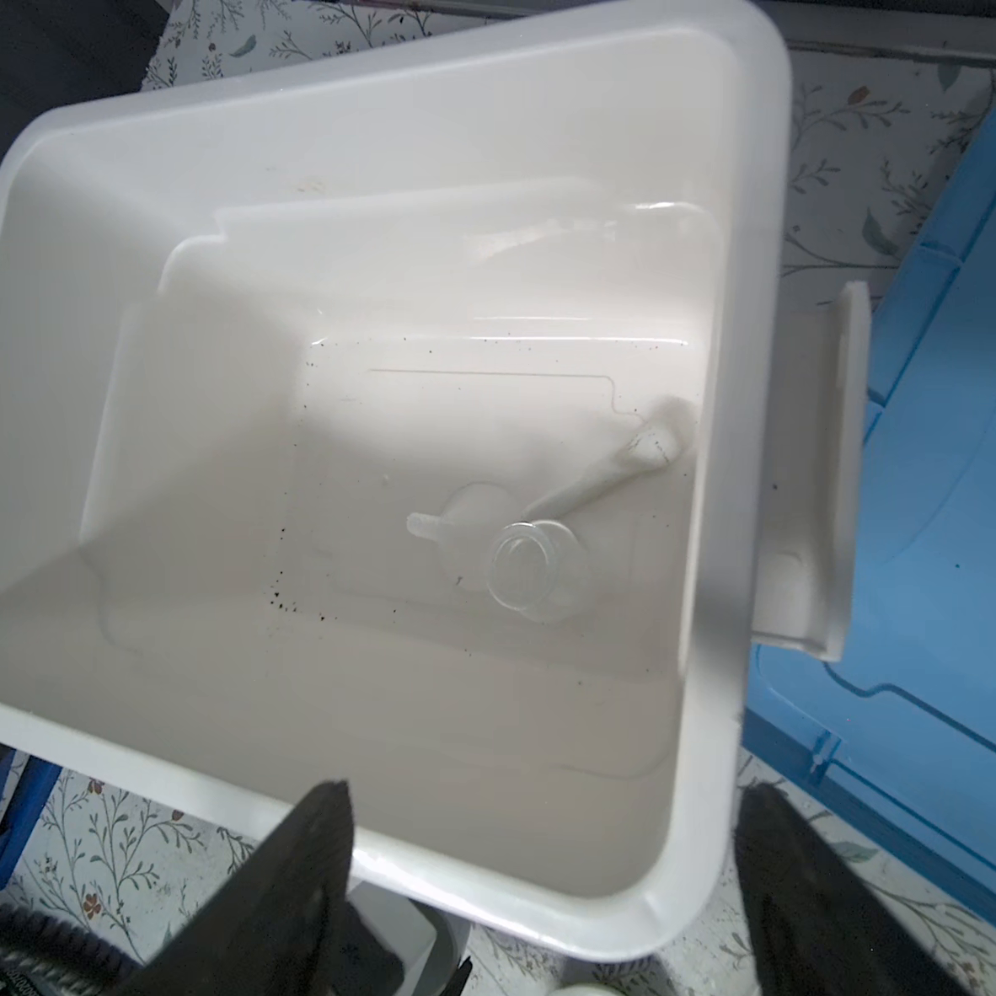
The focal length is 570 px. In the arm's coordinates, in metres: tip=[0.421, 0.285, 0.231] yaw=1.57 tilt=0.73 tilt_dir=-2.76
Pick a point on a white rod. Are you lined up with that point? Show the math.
White rod: pixel (640, 447)
Going straight down, the gripper lands at: (669, 678)
Offset right in the image ≈ -0.008 m
Offset up in the image ≈ 0.111 m
Image right, in the arm's axes = (cos(yaw), sin(yaw)) = (cos(1.57), sin(1.57)) = (0.001, 1.000)
Image up, in the arm's axes = (-sin(yaw), cos(yaw)) = (-1.000, 0.001)
Move = offset right × image right + offset up × image up = -0.008 × (0.001, 1.000) + 0.111 × (-1.000, 0.001) = (-0.111, -0.008) m
Target = tip + move = (0.421, 0.285) + (-0.111, -0.008) = (0.310, 0.277) m
Length of the move = √((-0.111)² + (-0.008)²) = 0.111 m
Lined up (within 0.02 m)? 0.111 ≥ 0.02, so no
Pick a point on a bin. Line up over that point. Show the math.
Bin: pixel (28, 394)
Going straight down, the gripper lands at: (669, 678)
Offset right in the image ≈ -0.268 m
Offset up in the image ≈ 0.124 m
Image right, in the arm's axes = (cos(yaw), sin(yaw)) = (cos(1.57), sin(1.57)) = (0.001, 1.000)
Image up, in the arm's axes = (-sin(yaw), cos(yaw)) = (-1.000, 0.001)
Move = offset right × image right + offset up × image up = -0.268 × (0.001, 1.000) + 0.124 × (-1.000, 0.001) = (-0.124, -0.268) m
Target = tip + move = (0.421, 0.285) + (-0.124, -0.268) = (0.297, 0.017) m
Length of the move = √((-0.124)² + (-0.268)²) = 0.295 m
Lined up before the move (within 0.02 m)? 0.295 ≥ 0.02, so no
